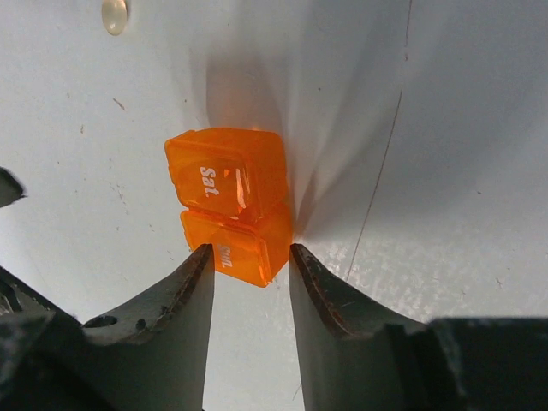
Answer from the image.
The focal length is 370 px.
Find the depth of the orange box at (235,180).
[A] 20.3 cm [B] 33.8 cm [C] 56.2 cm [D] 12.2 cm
D
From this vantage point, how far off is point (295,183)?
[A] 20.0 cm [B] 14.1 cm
B
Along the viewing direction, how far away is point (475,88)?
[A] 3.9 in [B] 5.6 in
A
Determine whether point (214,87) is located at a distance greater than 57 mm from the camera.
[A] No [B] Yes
B
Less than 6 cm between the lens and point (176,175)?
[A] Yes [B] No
B
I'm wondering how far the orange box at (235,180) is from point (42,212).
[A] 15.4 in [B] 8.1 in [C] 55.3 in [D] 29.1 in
B
